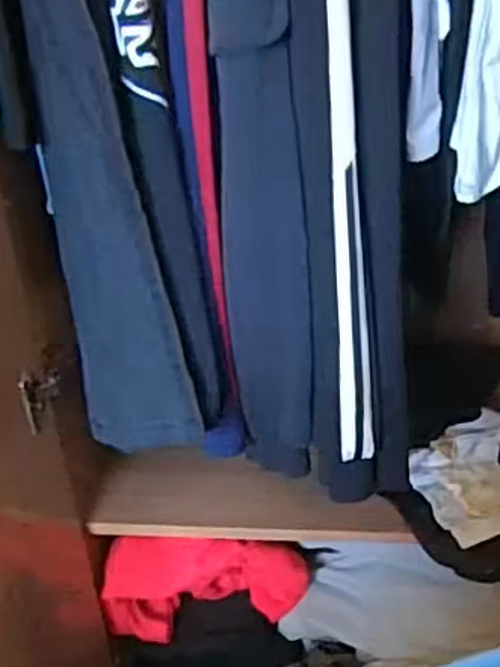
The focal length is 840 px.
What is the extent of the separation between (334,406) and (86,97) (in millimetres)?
369

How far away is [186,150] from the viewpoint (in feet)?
2.763

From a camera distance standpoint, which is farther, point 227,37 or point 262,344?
point 262,344

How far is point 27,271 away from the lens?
933mm

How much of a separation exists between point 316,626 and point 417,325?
0.501 metres

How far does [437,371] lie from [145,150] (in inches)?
27.92

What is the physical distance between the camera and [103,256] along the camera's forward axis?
0.870m

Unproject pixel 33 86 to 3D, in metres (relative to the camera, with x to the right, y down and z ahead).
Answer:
(-0.184, -0.209, 0.819)

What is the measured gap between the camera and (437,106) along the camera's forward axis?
92.1cm

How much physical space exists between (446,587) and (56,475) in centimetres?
55.2

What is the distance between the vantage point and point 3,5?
0.789 metres

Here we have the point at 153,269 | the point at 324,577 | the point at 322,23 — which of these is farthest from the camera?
the point at 324,577

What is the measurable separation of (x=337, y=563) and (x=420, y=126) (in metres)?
0.626

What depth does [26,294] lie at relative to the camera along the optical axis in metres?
0.930

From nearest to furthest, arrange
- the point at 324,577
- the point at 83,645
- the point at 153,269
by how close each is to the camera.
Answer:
the point at 153,269 → the point at 83,645 → the point at 324,577

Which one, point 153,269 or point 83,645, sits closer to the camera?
point 153,269

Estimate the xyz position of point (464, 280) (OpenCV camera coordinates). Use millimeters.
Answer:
(339, -82, 1320)

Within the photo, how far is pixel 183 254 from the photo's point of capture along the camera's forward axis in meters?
0.862

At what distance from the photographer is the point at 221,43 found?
798 millimetres

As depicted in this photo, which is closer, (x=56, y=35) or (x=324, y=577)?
(x=56, y=35)

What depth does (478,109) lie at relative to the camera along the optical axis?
33.94 inches

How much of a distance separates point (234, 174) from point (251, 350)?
19.2 cm

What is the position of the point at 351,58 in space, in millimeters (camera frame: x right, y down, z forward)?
(90, -230, 760)
